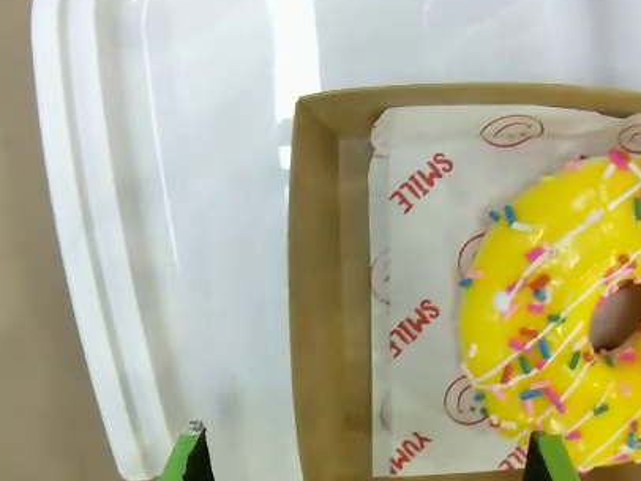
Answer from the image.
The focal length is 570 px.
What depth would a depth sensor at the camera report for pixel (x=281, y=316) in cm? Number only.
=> 17.2
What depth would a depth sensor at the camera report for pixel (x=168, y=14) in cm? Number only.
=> 15.3
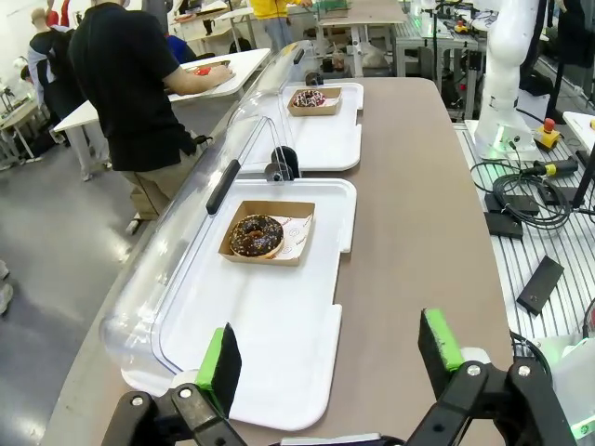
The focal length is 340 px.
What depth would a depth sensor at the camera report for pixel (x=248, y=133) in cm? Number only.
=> 50.3
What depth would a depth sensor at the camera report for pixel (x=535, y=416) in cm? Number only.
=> 5.9
